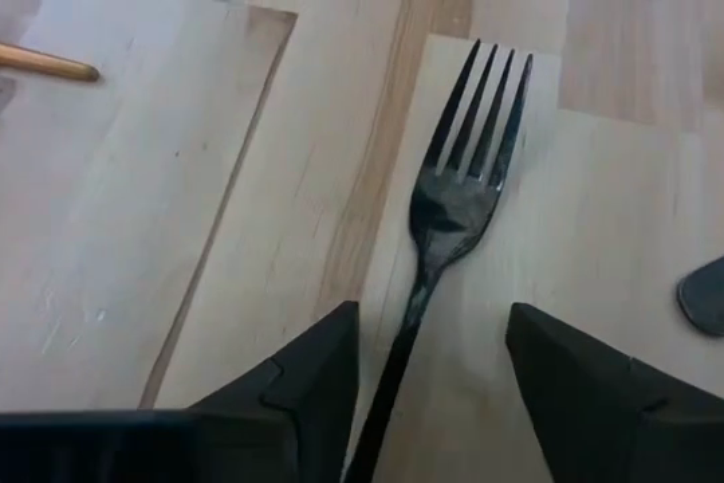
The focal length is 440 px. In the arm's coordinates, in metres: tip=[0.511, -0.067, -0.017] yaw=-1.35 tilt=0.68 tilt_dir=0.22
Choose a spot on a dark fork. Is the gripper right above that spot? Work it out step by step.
Dark fork: at (448, 216)
Where the gripper would land: (438, 321)
Gap right in the picture: about 0.003 m
Gap up in the picture: about 0.025 m
Picture right, in the arm's axes = (cos(yaw), sin(yaw)) = (cos(-1.35), sin(-1.35)) = (0.219, -0.976)
Picture up, in the arm's axes = (-sin(yaw), cos(yaw)) = (0.976, 0.219)
Move = gap right * picture right + gap up * picture up = 0.003 * (0.219, -0.976) + 0.025 * (0.976, 0.219) = (0.025, 0.003) m
Goal = tip + move = (0.511, -0.067) + (0.025, 0.003) = (0.536, -0.064) m
Distance to move = sqrt(0.025^2 + 0.003^2) = 0.025 m
Lined up (within 0.02 m)? 0.025 >= 0.02, so no
